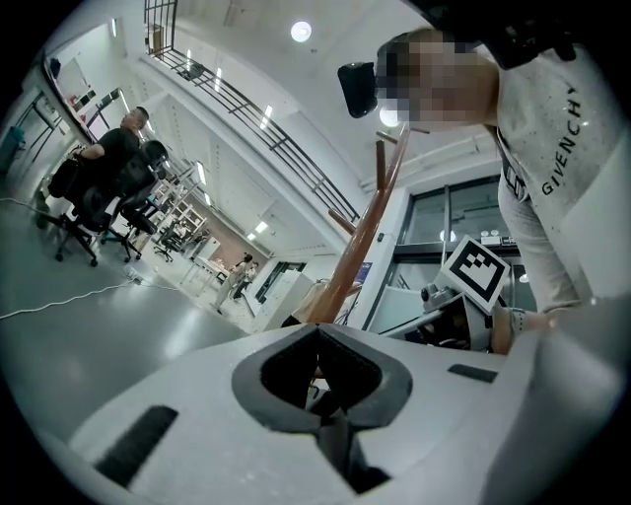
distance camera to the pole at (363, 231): 0.8 ft
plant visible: no
